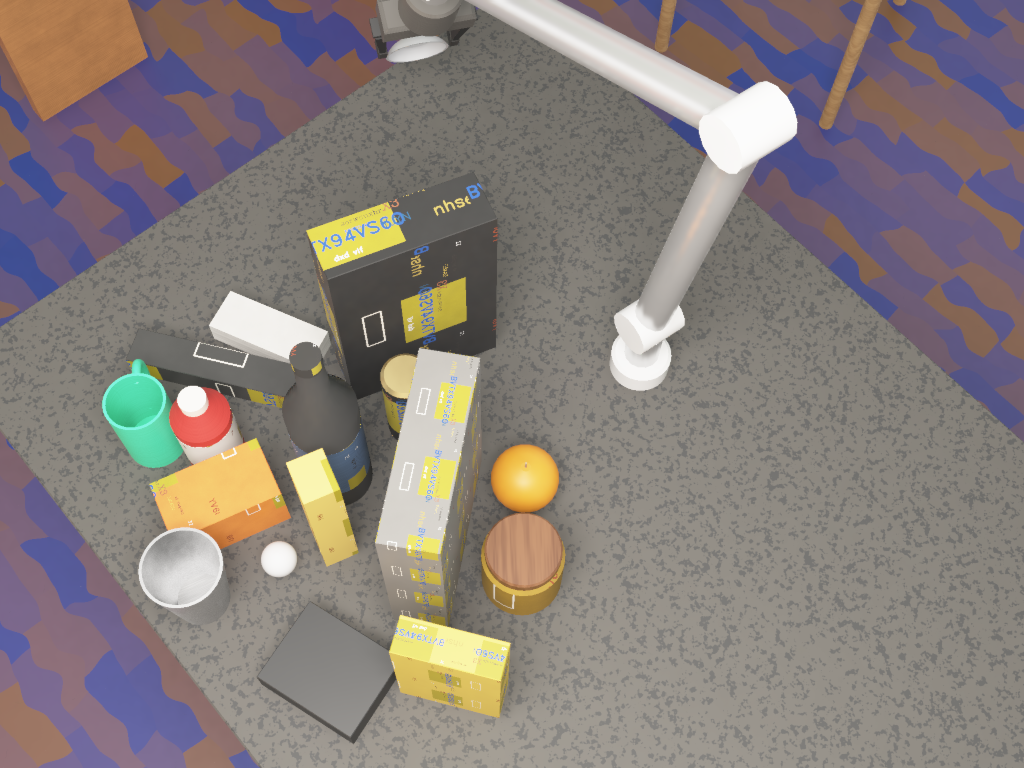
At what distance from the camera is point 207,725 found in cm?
210.2

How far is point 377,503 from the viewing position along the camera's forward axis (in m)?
1.45

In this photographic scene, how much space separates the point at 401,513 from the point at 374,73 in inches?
66.78

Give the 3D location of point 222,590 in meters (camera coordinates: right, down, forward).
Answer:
(-0.299, 0.213, 1.333)

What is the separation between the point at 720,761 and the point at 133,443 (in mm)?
710

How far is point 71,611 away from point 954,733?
1462 mm

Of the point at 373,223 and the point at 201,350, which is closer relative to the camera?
the point at 373,223

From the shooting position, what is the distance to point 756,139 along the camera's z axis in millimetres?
1017

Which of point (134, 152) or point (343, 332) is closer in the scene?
point (343, 332)

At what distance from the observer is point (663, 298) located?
1.32 metres

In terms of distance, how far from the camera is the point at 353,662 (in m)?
1.34

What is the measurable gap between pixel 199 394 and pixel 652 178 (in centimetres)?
64.5

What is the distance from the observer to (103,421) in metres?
1.49

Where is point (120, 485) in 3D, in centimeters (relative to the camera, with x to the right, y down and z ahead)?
(-44.1, 11.4, 145.7)

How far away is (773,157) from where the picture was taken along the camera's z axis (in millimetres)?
2602

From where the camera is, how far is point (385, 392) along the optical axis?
1.38 meters

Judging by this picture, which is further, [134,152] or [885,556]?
[134,152]

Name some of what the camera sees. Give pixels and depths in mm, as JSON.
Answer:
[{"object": "bottle", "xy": [327, 421], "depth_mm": 1267}, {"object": "bowl", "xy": [416, 48], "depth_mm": 1615}]
